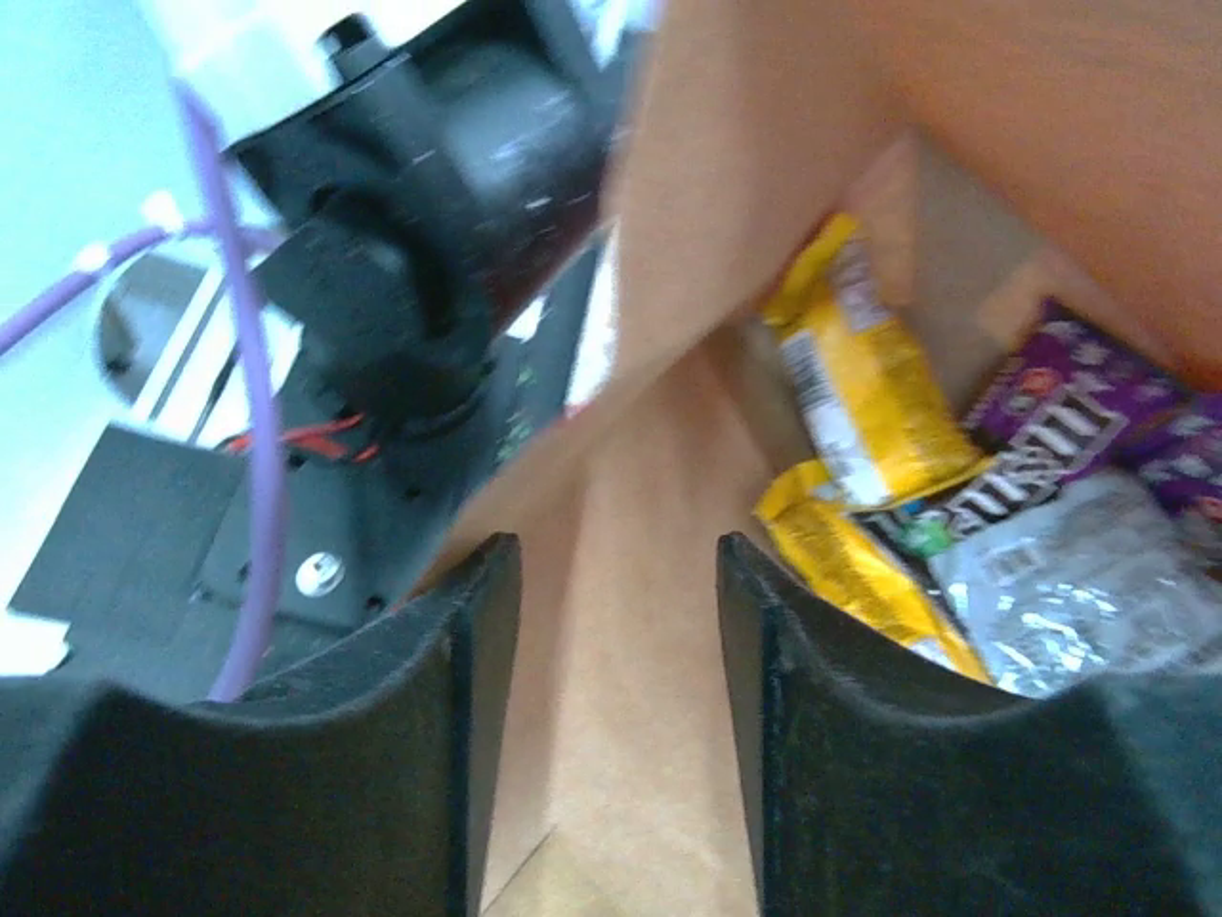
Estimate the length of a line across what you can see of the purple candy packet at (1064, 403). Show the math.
Actual span ≈ 5.5 cm
Edges: (1005, 362), (1129, 447)
Span in the image = sqrt((1129 - 1005)^2 + (447 - 362)^2) = 150 px
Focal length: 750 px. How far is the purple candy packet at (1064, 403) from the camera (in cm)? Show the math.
Distance from the camera = focal length * actual span / span in the image = 750 * 5.5 / 150 = 27.5 cm
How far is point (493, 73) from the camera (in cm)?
15.7
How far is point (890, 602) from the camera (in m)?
0.28
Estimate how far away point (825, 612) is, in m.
0.10
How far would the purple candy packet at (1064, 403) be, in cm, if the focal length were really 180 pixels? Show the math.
Distance from the camera = focal length * actual span / span in the image = 180 * 5.5 / 150 = 6.6 cm
